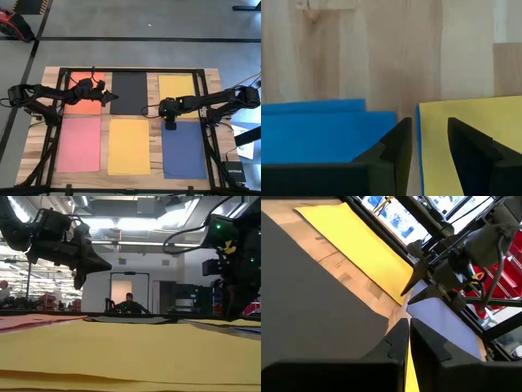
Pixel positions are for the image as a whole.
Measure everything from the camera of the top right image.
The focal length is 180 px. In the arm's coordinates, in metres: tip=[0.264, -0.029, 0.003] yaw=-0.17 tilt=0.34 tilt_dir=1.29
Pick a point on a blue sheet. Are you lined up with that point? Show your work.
Blue sheet: at (306, 128)
Where the gripper would land: (429, 127)
Error right in the image ≈ -0.080 m
Error up in the image ≈ -0.001 m
Image right, in the arm's axes = (cos(yaw), sin(yaw)) = (cos(-0.17), sin(-0.17)) = (0.986, -0.169)
Image up, in the arm's axes = (-sin(yaw), cos(yaw)) = (0.169, 0.986)
Move = error right × image right + error up × image up = -0.080 × (0.986, -0.169) + (-0.001) × (0.169, 0.986) = (-0.079, 0.013) m
Target = tip + move = (0.264, -0.029) + (-0.079, 0.013) = (0.185, -0.016) m
Distance to move = √((-0.079)² + 0.013²) = 0.080 m
Lined up (within 0.02 m)? 0.080 ≥ 0.02, so no
